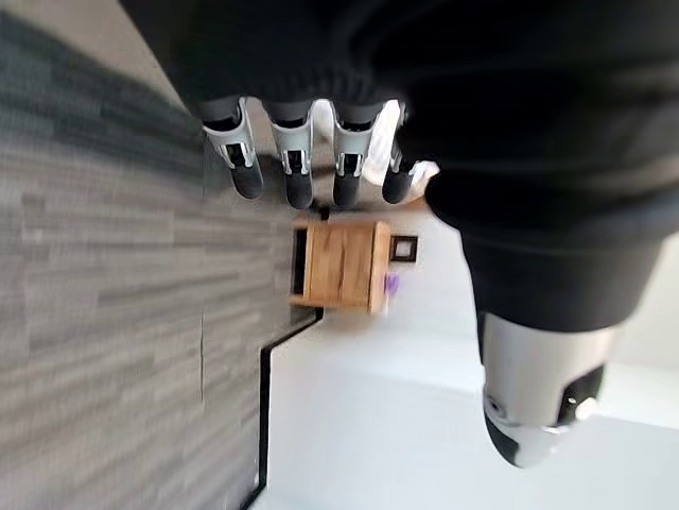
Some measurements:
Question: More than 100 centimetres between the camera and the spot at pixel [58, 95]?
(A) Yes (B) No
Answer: (B)

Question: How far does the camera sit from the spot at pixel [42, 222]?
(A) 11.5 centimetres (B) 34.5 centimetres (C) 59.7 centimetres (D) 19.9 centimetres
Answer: (C)

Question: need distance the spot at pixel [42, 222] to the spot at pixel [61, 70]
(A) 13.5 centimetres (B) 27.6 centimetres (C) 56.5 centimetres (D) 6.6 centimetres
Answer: (B)

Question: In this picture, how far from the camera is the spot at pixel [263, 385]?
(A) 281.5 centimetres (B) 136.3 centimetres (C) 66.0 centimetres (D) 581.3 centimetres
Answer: (B)

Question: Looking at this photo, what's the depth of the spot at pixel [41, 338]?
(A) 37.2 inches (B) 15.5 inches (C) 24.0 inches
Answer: (C)

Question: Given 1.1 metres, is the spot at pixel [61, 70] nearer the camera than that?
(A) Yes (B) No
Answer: (A)

